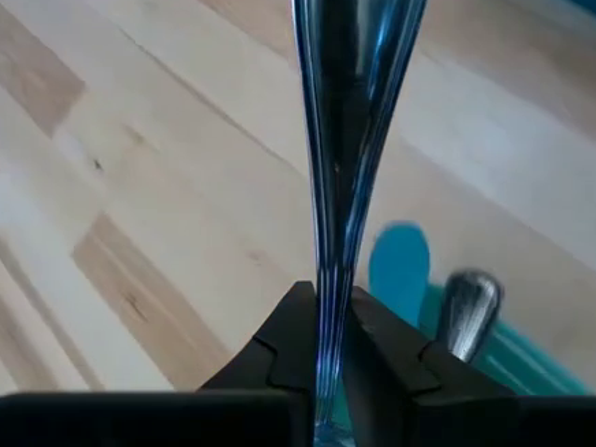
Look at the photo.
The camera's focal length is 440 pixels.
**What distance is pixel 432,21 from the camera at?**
22.3 centimeters

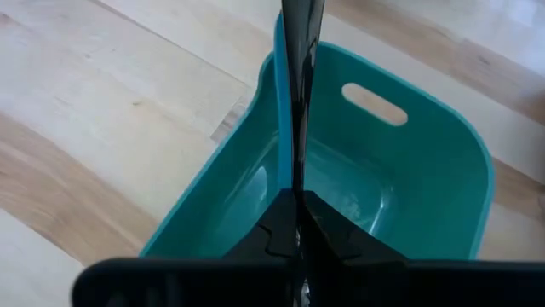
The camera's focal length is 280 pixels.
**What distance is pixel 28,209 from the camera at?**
14.3 centimeters

